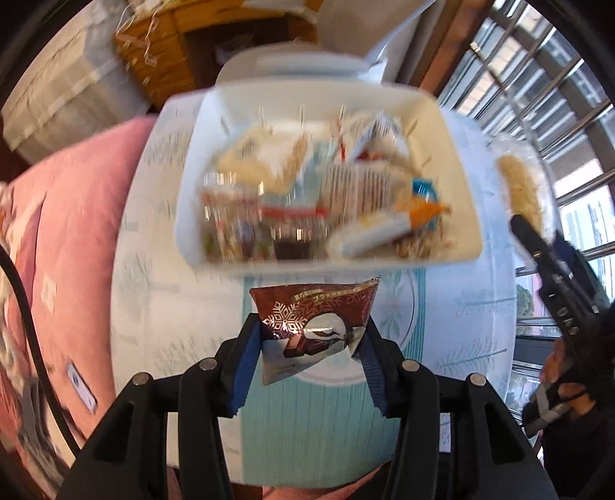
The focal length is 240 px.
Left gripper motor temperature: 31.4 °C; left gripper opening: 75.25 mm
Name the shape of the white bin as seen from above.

Roughly rectangular with rounded corners

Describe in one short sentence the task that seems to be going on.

Two robot arms are handling a shiny packet next to a bin of packaged items.

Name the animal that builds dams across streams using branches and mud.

The beaver

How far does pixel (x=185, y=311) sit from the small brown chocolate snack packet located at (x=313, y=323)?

228 mm

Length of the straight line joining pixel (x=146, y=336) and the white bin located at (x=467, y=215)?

435 mm

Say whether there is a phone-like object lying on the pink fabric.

Yes, there is.

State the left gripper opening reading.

75.25 mm

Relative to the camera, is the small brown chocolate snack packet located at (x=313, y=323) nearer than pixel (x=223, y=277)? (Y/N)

Y

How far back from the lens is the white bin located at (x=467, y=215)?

226 mm

